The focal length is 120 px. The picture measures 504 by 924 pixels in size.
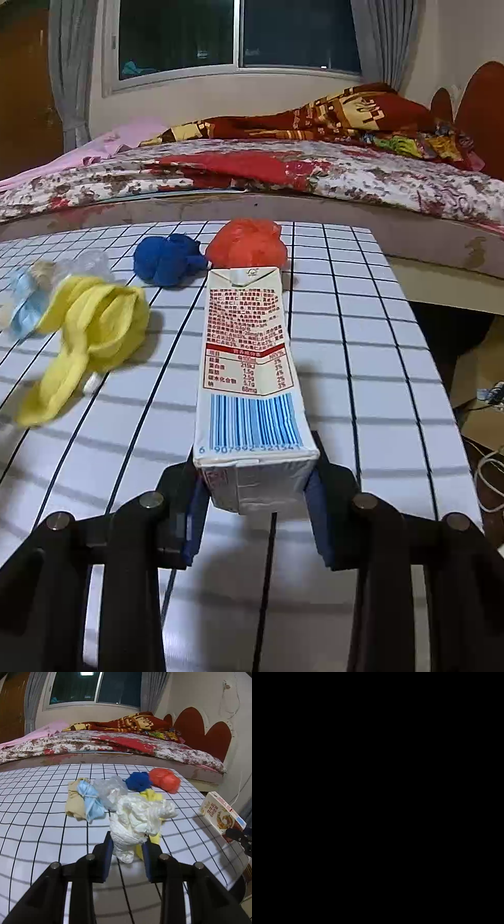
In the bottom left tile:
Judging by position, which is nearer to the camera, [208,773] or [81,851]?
[81,851]

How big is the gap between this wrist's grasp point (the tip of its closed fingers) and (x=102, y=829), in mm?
88

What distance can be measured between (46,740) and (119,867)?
585 millimetres

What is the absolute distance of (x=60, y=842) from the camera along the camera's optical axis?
165mm

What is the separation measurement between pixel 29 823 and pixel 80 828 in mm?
115

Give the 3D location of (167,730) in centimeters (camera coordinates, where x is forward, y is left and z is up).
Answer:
(120.8, -50.1, 82.7)

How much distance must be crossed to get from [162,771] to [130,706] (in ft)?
6.07

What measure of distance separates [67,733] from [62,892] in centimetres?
96.1

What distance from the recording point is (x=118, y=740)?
52.0cm

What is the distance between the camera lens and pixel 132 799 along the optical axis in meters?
0.10

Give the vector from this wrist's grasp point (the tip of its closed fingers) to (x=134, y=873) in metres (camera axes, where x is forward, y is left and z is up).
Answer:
(0.016, -0.011, -0.065)

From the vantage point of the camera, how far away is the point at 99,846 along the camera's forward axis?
0.285ft

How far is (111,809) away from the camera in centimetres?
24.5

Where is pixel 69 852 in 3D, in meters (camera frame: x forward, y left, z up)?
(0.155, 0.087, -0.082)

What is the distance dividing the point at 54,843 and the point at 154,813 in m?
0.17

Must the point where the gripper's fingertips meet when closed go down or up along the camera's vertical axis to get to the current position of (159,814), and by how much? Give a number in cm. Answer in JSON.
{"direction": "up", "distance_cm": 2.9}

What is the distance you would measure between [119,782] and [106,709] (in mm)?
1826

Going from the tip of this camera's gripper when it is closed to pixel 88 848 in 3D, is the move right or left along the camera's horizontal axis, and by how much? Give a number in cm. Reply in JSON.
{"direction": "left", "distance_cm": 6.0}

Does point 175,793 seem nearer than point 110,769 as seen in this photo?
Yes

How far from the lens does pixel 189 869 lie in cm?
6.0

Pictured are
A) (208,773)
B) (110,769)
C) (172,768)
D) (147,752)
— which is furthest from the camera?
(208,773)

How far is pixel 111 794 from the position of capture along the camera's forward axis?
9.29 inches

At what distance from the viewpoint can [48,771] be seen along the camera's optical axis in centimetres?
35.9

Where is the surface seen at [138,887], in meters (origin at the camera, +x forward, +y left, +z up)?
(0.127, -0.017, -0.120)

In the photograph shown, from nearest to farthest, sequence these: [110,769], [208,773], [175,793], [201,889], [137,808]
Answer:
[201,889] < [137,808] < [175,793] < [110,769] < [208,773]

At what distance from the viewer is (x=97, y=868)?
0.06 metres

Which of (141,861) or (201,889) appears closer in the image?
(201,889)
